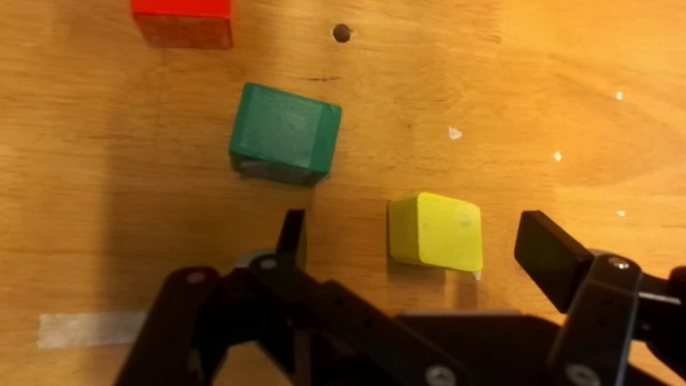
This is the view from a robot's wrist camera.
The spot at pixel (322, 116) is 4 centimetres above the work surface.
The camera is 18 centimetres above the work surface.
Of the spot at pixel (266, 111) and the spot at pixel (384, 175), the spot at pixel (384, 175) is lower.
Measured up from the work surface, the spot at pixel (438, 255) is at 3 centimetres.
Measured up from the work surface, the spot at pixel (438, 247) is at 3 centimetres.
